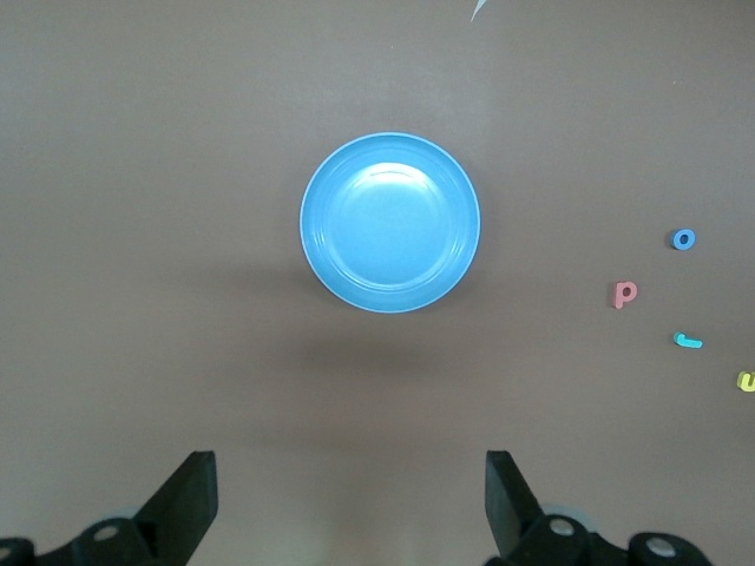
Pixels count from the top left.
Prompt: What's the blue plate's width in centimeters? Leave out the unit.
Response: 19.9

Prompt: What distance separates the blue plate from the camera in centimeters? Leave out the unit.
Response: 52.0

